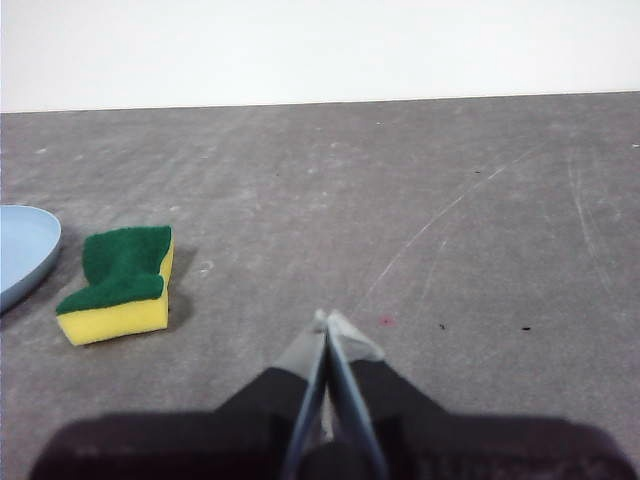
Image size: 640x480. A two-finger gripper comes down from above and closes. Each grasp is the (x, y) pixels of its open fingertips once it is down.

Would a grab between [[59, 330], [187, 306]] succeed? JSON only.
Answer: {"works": true}

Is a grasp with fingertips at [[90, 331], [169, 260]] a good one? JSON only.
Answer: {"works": false, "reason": "too_narrow"}

